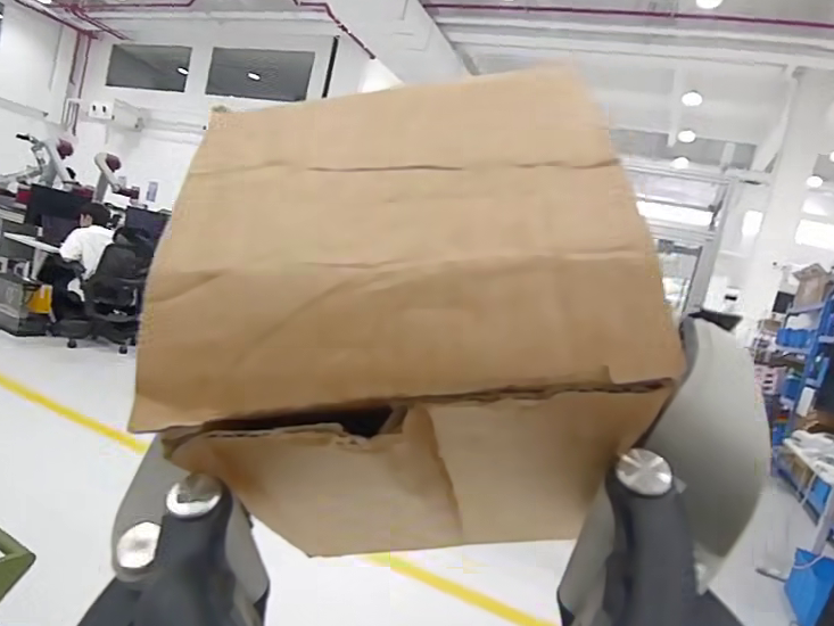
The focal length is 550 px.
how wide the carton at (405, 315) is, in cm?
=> Around 8.1 centimetres
